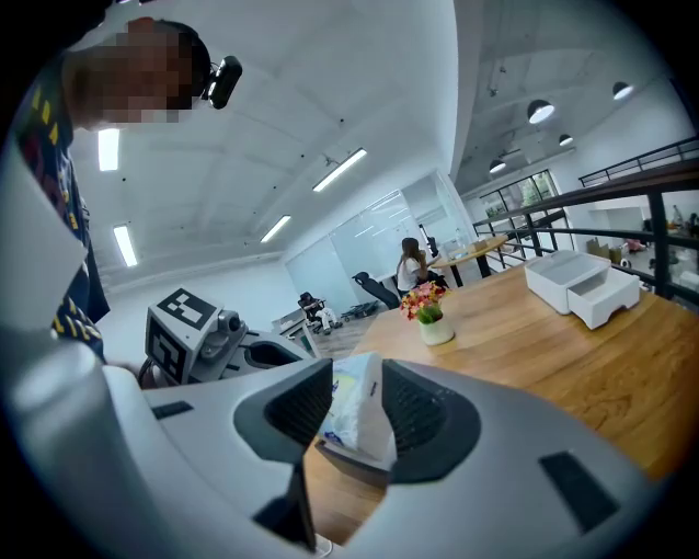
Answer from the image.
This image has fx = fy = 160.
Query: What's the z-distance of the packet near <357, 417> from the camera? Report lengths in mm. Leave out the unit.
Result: 112
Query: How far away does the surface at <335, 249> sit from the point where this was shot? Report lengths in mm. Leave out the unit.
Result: 4282
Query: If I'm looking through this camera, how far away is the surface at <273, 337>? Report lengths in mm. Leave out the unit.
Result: 201
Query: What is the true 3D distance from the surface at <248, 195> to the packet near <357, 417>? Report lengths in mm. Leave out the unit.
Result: 4354
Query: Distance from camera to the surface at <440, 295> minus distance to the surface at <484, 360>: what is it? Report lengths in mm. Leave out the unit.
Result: 167
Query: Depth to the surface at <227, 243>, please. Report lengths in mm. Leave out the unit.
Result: 3829
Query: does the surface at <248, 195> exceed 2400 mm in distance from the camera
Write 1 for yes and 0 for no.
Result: 1
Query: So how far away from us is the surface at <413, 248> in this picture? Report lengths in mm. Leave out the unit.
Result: 1770
